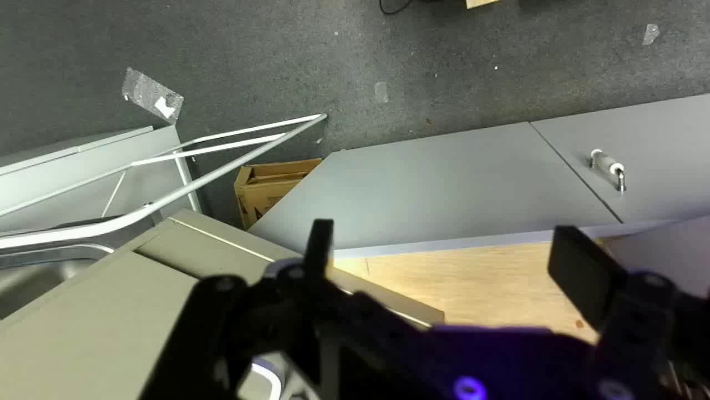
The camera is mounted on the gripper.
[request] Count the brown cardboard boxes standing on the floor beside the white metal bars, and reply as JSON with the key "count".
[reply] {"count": 1}
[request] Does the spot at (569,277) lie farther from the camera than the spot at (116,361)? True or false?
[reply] false
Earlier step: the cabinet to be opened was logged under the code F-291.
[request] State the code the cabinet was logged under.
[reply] The cabinet was logged under the code F-291.
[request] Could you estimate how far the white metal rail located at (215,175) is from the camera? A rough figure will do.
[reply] 74 cm
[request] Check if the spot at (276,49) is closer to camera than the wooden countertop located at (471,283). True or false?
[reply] false
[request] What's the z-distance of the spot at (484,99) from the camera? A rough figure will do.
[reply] 123 cm
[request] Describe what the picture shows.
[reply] A black gripper is seen over a light wooden surface and grey panels, with white metal bars, a cardboard box and a dark grey floor strewn with a few scraps nearby.
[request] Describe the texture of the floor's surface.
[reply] The floor has a dark grey, finely speckled surface that looks like carpet.
